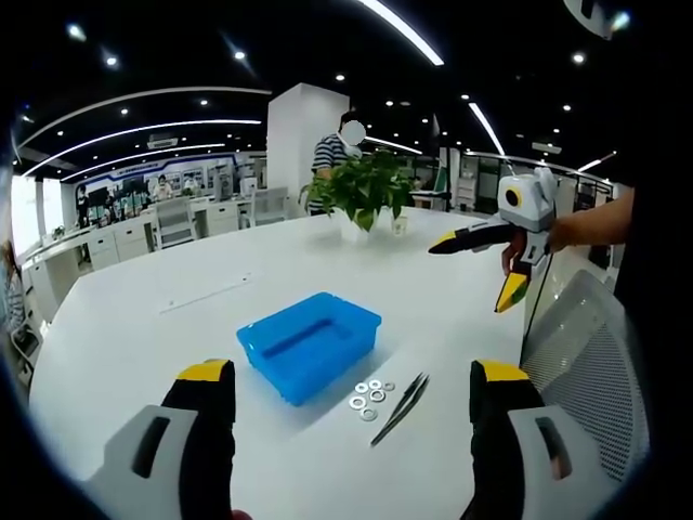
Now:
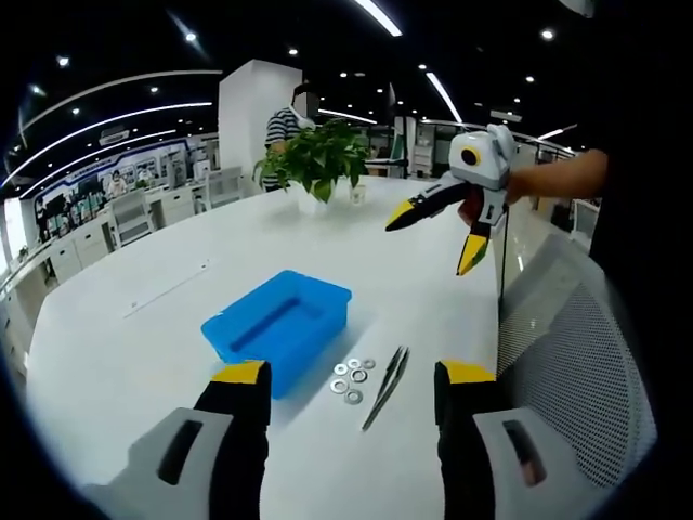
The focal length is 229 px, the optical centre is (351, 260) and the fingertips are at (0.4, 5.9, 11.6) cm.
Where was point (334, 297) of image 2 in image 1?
[364, 321]
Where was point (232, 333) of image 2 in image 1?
[265, 342]
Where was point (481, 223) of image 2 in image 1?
[522, 262]
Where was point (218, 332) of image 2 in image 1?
[252, 340]
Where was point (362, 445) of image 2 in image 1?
[370, 458]
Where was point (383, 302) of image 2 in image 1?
[412, 332]
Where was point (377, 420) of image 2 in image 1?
[388, 437]
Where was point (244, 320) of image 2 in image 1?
[277, 332]
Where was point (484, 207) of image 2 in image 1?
[527, 248]
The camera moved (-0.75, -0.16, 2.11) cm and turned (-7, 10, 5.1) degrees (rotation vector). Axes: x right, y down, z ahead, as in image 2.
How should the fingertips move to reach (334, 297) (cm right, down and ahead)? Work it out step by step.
Match in image 1: (364, 321)
Lens distortion: small
Without the rotation = (364, 321) rotated by (7, -10, -5.1) degrees = (328, 292)
Disparity in x = 328 - 334 = -6 px, too small to triangulate
Estimated depth ≈ 31.2 cm
Right of the camera = (x - centre x) * depth / focal length = (334 - 351) * 31.2 / 229 = -2.3 cm
Down from the camera = (y - centre y) * depth / focal length = (297 - 260) * 31.2 / 229 = 5.0 cm
From the fingertips = (right, down, depth) - fingertips = (-2.3, 5.0, 31.2) - (0.4, 5.9, 11.6) = (-2.7, -0.9, 19.6) cm
Would the fingertips close on that exact spot? no
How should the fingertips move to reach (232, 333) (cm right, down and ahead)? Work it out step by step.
Match in image 1: (265, 342)
Lens distortion: too large to triangulate
Estimated depth ≈ 26.5 cm
Right of the camera ≈ -15.9 cm
Down from the camera ≈ 9.7 cm
From the fingertips = (right, down, depth) - fingertips = (-15.9, 9.7, 26.5) - (0.4, 5.9, 11.6) = (-16.3, 3.8, 14.9) cm
Would the fingertips close on that exact spot? no
